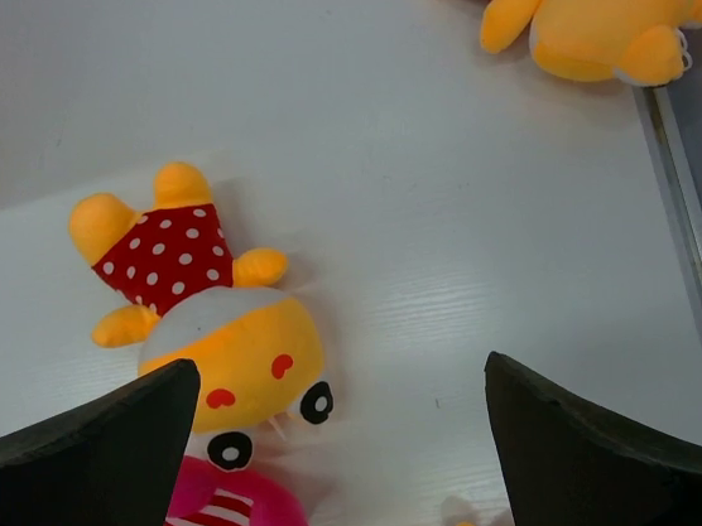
The left-right offset of the toy at column 583, row 38 with respect to the end effector is fifteen centimetres right.
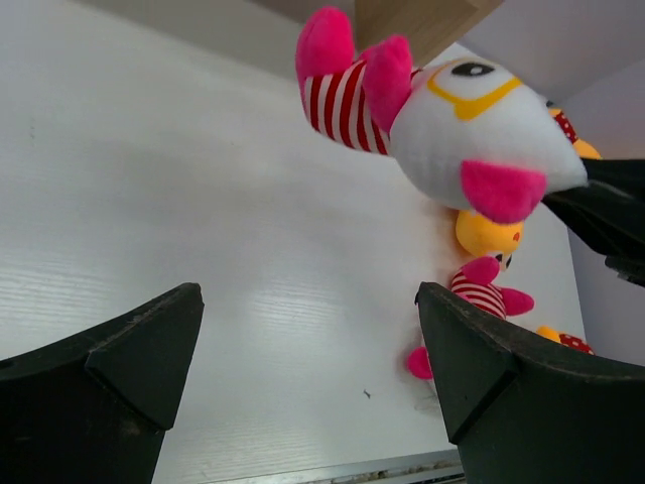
The left-right offset of the toy at column 476, row 140 with respect to the end effector is seven centimetres right.
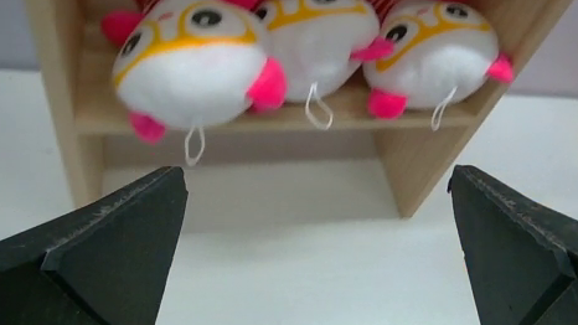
The left-right offset of the white-faced stuffed toy at column 194, row 63 with respect to the end effector is nine centimetres left.
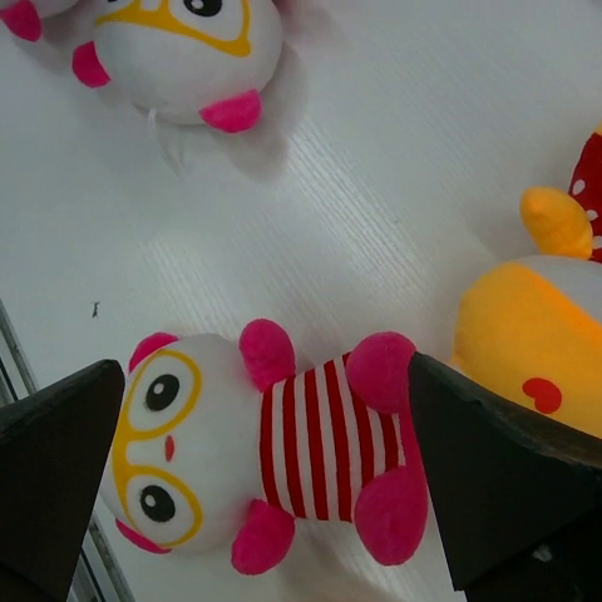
The left-right offset of the white-faced stuffed toy at column 25, row 28 with respect to the end effector is nineteen centimetres left.
